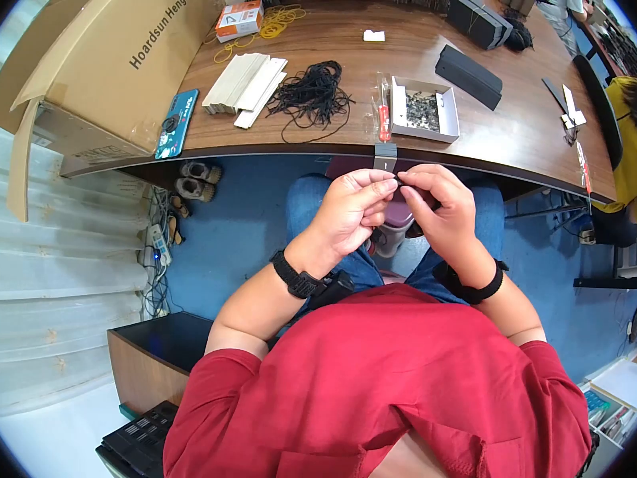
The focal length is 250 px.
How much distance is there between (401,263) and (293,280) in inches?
33.67

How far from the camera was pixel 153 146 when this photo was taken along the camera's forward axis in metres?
0.40

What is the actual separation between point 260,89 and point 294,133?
0.12 meters

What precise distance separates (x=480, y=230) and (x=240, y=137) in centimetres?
48.1

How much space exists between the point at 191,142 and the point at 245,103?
12.4 centimetres

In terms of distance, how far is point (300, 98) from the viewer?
35.7 cm

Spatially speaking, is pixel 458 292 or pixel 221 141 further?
pixel 221 141

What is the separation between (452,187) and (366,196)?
0.315 ft

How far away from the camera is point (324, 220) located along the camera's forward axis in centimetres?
27.0

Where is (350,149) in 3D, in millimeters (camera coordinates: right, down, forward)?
(49, -135, 354)

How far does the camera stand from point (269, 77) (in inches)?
14.49

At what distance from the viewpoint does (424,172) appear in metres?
0.24

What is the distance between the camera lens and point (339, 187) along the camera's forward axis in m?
0.28

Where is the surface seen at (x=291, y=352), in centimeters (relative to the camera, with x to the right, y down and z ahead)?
(-2.5, 10.7, 21.2)

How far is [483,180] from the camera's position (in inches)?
16.69

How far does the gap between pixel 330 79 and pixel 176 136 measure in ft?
1.00

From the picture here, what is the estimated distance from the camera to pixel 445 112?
0.32m

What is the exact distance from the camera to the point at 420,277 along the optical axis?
0.51 m

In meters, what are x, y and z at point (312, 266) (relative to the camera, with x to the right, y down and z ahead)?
(-0.008, 0.032, 0.293)
